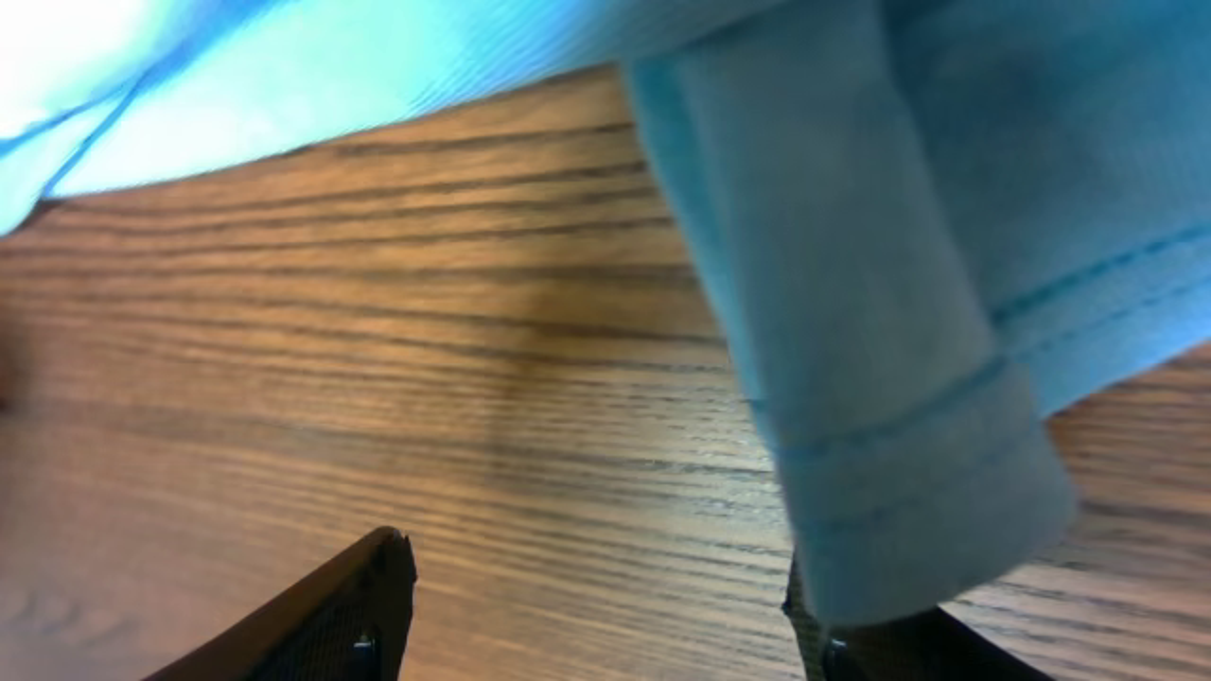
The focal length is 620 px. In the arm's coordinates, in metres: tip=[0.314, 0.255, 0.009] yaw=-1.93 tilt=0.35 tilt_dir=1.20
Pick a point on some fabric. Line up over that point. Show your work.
Fabric: pixel (931, 163)
Spot straight below the gripper: (635, 490)
Offset right in the image ≈ 0.036 m
Offset up in the image ≈ 0.061 m
Image right, in the arm's axes = (cos(yaw), sin(yaw)) = (cos(-1.93), sin(-1.93)) = (-0.352, -0.936)
Image up, in the arm's axes = (-sin(yaw), cos(yaw)) = (0.936, -0.352)
Move = offset right · image right + offset up · image up = 0.036 · (-0.352, -0.936) + 0.061 · (0.936, -0.352) = (0.044, -0.055) m
Goal = tip + move = (0.314, 0.255) + (0.044, -0.055) = (0.358, 0.200) m
Distance to move = √(0.044² + (-0.055)²) = 0.070 m
Lined up before the move (within 0.02 m)? 0.070 ≥ 0.02, so no
